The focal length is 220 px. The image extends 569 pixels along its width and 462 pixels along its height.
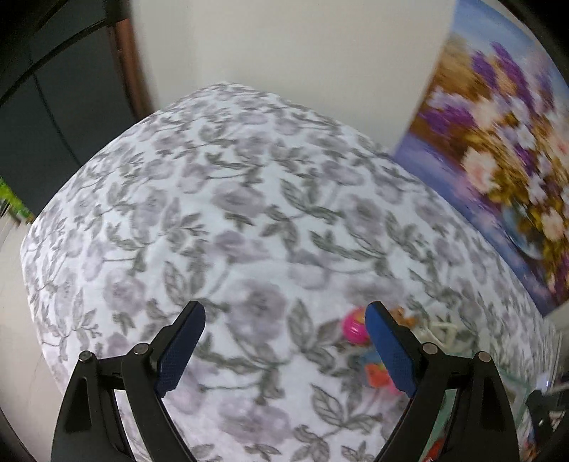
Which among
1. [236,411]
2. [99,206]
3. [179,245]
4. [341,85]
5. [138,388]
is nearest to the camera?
[138,388]

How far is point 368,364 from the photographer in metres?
0.179

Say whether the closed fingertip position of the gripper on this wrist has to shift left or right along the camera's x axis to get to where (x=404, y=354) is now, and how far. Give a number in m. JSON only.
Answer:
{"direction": "right", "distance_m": 0.046}

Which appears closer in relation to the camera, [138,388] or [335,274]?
[138,388]

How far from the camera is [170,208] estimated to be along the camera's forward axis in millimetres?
264

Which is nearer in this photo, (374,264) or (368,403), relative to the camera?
(368,403)

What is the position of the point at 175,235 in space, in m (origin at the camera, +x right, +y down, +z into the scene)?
(-0.133, -0.011, 0.246)

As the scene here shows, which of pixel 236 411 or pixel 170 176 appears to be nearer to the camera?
pixel 236 411

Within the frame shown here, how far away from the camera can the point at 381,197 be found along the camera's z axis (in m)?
0.299

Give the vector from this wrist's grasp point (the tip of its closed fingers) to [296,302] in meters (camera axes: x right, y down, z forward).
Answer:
(0.014, 0.026, 0.092)

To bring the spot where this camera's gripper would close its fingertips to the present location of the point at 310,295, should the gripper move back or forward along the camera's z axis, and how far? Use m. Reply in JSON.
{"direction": "forward", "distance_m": 0.097}

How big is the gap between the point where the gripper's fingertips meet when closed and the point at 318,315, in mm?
103

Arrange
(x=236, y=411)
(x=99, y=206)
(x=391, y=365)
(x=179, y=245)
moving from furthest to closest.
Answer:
(x=99, y=206) > (x=179, y=245) > (x=236, y=411) > (x=391, y=365)

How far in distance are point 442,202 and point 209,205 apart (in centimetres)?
38.4

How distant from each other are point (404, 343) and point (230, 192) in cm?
26.6

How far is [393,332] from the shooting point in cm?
7.9

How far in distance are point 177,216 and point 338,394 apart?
28.3 cm

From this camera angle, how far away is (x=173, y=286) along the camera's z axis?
0.219m

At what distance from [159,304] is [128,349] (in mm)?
70

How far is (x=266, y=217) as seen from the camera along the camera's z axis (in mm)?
268

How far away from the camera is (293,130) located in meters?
0.357

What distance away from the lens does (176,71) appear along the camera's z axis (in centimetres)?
58.3

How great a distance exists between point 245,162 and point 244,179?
1.44 inches

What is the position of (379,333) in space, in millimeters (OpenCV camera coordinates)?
(46, 42, 90)

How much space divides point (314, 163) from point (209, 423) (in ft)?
1.210

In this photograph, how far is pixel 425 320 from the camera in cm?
21.9

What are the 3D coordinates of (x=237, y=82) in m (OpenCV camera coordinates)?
(-0.129, -0.446, 0.473)
